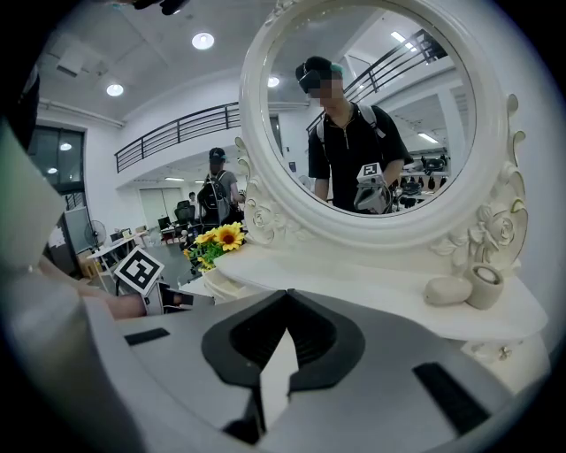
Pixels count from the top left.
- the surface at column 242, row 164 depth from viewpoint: 0.334 m
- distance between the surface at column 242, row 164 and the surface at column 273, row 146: 0.099 m
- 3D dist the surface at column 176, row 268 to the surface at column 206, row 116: 3.916 m
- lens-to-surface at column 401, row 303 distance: 0.140 m
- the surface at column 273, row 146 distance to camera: 0.296 m
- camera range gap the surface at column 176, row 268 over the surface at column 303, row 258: 1.661 m
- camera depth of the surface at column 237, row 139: 0.307 m
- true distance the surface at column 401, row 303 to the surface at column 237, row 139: 0.480 m
